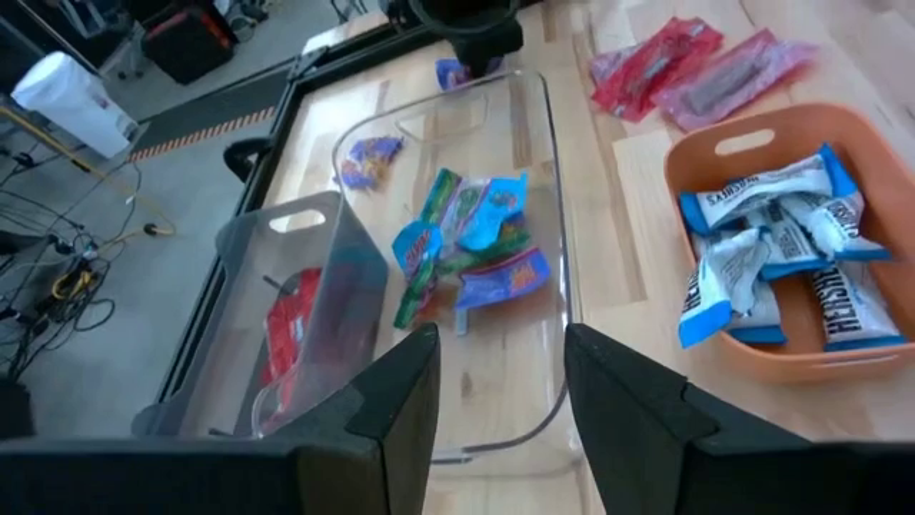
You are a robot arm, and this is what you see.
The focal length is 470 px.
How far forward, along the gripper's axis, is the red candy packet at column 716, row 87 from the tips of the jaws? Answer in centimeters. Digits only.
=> 30.1
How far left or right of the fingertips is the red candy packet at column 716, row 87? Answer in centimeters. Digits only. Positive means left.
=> -19.5
